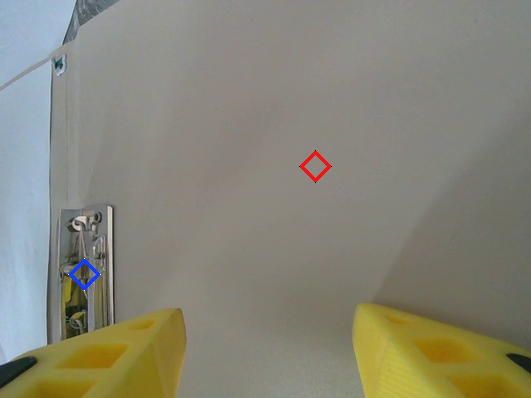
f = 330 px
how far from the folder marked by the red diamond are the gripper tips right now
The folder marked by the red diamond sits 49 mm from the gripper's fingertips.

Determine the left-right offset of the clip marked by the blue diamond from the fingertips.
The left-right offset of the clip marked by the blue diamond with respect to the end effector is 96 mm to the left.

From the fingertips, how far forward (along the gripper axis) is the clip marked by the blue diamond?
Along the gripper's pointing direction, the clip marked by the blue diamond lies ahead of the fingertips by 66 mm.

